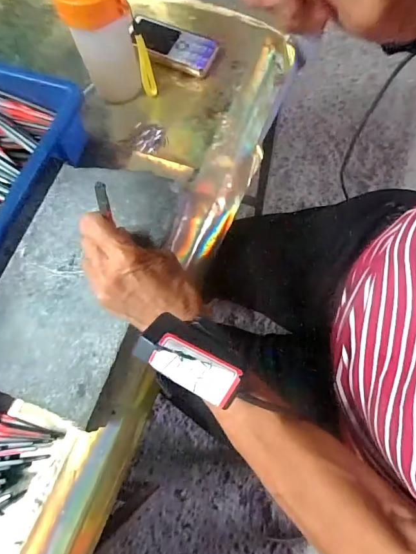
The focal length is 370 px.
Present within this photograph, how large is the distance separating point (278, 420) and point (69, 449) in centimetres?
21.9

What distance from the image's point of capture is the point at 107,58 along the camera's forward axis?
46.6cm

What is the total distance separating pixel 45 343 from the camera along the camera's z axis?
1.091ft

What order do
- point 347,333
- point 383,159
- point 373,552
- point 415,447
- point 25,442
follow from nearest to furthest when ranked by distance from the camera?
point 373,552 < point 415,447 < point 347,333 < point 25,442 < point 383,159

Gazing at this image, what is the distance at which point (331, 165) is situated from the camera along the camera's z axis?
1076 mm

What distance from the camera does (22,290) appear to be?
35.2 cm

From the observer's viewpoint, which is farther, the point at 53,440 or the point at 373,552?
the point at 53,440

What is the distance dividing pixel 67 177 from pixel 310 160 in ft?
2.804

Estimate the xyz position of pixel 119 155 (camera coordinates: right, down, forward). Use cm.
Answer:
(-10.8, -14.9, 47.0)

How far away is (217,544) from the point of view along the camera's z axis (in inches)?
29.86

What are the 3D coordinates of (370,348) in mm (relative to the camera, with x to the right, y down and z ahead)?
(127, 56, 281)

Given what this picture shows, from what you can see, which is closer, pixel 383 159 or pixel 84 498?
pixel 84 498

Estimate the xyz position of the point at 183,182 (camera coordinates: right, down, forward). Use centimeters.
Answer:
(-2.8, -11.2, 45.1)

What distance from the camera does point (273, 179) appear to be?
1069 mm

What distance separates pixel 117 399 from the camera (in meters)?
0.373

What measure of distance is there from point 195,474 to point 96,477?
1.735ft

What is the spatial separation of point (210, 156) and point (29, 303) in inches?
10.53

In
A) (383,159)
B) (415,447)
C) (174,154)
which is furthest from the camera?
(383,159)

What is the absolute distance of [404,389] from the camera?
0.238 meters

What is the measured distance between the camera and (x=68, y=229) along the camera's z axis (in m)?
0.373

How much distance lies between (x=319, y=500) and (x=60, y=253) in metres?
0.300

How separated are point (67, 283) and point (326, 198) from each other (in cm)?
87.6

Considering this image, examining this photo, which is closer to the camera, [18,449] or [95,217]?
[95,217]
